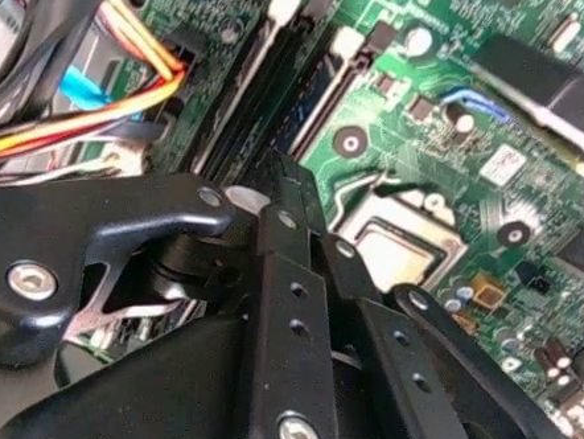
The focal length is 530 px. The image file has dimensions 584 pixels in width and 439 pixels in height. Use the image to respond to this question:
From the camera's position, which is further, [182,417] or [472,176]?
[472,176]

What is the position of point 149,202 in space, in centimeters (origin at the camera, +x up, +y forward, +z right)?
(0.3, 10.2, -2.8)

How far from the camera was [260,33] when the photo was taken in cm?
15.0

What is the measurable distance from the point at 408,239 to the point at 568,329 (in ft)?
0.295

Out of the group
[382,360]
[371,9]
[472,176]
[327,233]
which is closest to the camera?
[382,360]

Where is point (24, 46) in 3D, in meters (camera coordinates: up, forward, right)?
(0.038, 0.111, -0.059)

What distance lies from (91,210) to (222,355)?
3.5 cm

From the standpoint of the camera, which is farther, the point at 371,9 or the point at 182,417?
the point at 371,9

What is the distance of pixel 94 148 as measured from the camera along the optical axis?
0.519 ft

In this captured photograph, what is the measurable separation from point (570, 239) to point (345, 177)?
0.091 metres

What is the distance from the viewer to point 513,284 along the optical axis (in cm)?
21.9

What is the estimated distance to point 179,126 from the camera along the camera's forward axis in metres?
0.177

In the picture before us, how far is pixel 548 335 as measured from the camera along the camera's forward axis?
23.4 cm

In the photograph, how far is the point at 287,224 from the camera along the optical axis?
0.123 meters

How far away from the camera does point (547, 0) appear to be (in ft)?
0.537

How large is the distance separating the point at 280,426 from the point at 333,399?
1.1cm

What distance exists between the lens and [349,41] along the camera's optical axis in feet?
0.487

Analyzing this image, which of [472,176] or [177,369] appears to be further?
[472,176]

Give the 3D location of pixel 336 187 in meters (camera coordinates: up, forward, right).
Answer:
(0.012, 0.193, 0.016)

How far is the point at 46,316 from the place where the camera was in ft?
0.222

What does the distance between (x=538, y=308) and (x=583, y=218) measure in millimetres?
44

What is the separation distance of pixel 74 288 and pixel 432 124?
0.141m

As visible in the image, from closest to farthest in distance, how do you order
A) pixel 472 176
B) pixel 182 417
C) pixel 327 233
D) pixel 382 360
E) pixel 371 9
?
pixel 182 417 < pixel 382 360 < pixel 327 233 < pixel 371 9 < pixel 472 176
